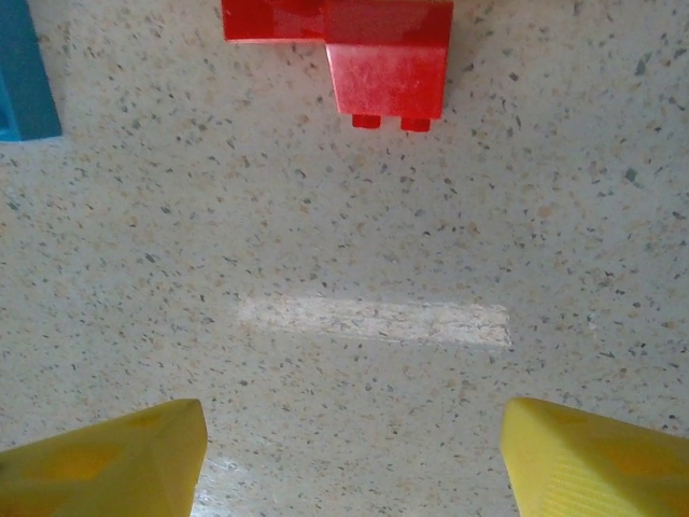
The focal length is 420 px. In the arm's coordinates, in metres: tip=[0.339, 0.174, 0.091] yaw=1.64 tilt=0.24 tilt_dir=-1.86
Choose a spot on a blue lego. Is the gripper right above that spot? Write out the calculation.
Blue lego: pixel (27, 105)
Going straight down, the gripper lands at: (396, 277)
Error right in the picture ≈ -0.140 m
Error up in the picture ≈ 0.067 m
Picture right, in the arm's axes = (cos(yaw), sin(yaw)) = (cos(1.64), sin(1.64)) = (-0.069, 0.998)
Picture up, in the arm's axes = (-sin(yaw), cos(yaw)) = (-0.998, -0.069)
Move = error right × picture right + error up × picture up = -0.140 × (-0.069, 0.998) + 0.067 × (-0.998, -0.069) = (-0.057, -0.144) m
New position = tip + move = (0.339, 0.174) + (-0.057, -0.144) = (0.282, 0.030) m
Distance to move = √((-0.057)² + (-0.144)²) = 0.155 m
Lined up (within 0.02 m)? 0.155 ≥ 0.02, so no
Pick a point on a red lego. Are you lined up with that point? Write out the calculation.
Red lego: pixel (389, 47)
Going straight down, the gripper lands at: (396, 277)
Error right in the picture ≈ 0.000 m
Error up in the picture ≈ 0.078 m
Picture right, in the arm's axes = (cos(yaw), sin(yaw)) = (cos(1.64), sin(1.64)) = (-0.069, 0.998)
Picture up, in the arm's axes = (-sin(yaw), cos(yaw)) = (-0.998, -0.069)
Move = error right × picture right + error up × picture up = 0.000 × (-0.069, 0.998) + 0.078 × (-0.998, -0.069) = (-0.078, -0.005) m
New position = tip + move = (0.339, 0.174) + (-0.078, -0.005) = (0.261, 0.169) m
Distance to move = √((-0.078)² + (-0.005)²) = 0.078 m
Lined up (within 0.02 m)? 0.078 ≥ 0.02, so no
